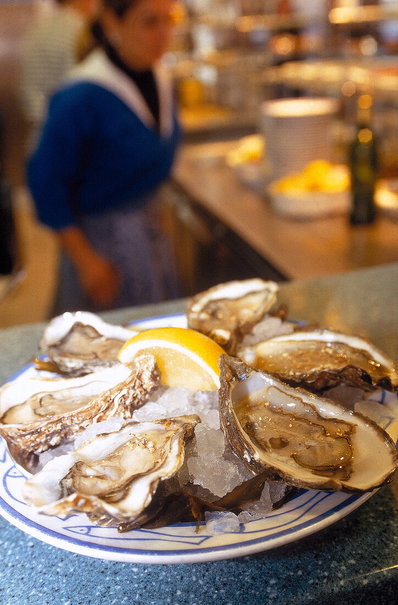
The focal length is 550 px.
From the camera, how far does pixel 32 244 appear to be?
4480 millimetres

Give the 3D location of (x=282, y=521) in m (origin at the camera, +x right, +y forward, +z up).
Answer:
(0.07, 0.47, -0.19)

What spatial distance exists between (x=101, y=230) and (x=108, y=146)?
1.13 feet

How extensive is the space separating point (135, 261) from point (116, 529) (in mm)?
1698

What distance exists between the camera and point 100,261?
2035 millimetres

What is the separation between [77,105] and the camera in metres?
1.72

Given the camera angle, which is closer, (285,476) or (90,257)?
(285,476)

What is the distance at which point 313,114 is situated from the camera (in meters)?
1.92

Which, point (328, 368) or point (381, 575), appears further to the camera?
point (328, 368)

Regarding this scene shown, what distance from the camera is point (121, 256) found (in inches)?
82.6

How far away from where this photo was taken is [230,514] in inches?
18.7

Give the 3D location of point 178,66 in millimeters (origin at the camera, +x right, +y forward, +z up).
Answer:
(-166, 4516, 1955)

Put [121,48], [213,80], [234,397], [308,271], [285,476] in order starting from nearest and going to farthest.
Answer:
1. [285,476]
2. [234,397]
3. [308,271]
4. [121,48]
5. [213,80]

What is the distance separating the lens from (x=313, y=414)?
21.0 inches

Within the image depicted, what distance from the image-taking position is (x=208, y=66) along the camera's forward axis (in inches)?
148

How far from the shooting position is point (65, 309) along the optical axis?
93.4 inches

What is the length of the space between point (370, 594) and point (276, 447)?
0.50ft

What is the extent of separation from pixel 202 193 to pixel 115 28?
692mm

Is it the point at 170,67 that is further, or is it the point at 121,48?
the point at 170,67

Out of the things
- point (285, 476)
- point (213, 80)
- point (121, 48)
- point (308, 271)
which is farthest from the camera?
point (213, 80)

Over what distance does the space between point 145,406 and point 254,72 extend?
11.2 ft

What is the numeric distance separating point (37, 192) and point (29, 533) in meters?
1.55

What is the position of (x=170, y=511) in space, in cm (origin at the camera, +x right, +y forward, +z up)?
(-2, 47, -18)
